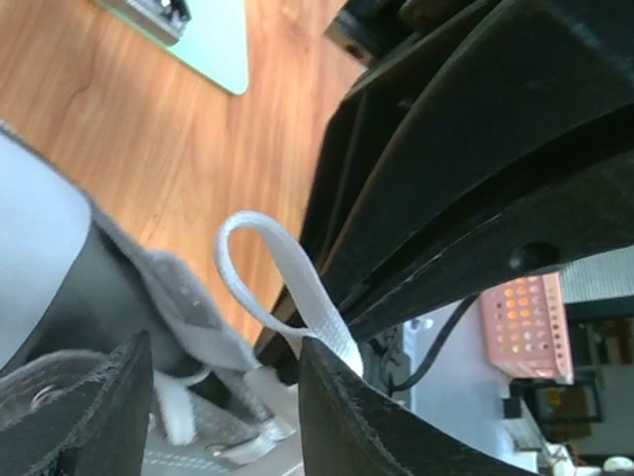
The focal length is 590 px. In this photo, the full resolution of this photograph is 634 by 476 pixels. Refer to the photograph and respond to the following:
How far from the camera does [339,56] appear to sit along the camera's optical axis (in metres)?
0.508

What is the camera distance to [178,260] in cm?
16.8

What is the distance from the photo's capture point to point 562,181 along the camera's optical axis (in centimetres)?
11.1

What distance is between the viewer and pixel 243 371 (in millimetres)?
169

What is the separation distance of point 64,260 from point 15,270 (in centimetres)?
1.4

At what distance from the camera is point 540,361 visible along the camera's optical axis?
0.815 meters

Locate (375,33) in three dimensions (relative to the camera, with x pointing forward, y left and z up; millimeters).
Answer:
(164, -15, 54)

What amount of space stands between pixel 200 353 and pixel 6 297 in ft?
0.183

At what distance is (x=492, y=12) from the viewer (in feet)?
0.322

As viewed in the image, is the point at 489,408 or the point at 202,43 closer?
the point at 202,43

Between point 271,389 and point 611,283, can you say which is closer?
point 271,389

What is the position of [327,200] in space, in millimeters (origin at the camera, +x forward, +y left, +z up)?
(171, -2, 11)

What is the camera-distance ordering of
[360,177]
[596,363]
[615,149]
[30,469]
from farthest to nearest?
[596,363] → [360,177] → [615,149] → [30,469]

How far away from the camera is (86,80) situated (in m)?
0.223

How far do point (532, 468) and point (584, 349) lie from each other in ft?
12.345

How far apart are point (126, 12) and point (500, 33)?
20.2 centimetres

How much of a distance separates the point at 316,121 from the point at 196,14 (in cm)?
14.8

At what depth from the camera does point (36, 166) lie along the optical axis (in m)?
0.141

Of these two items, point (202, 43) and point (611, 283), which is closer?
point (202, 43)

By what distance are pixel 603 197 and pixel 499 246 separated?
2.3cm

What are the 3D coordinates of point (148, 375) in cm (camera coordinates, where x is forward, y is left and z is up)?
(12.6, 3.8, -3.1)

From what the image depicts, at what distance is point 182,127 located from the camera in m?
0.277

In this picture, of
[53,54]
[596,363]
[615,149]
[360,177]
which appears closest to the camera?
[615,149]
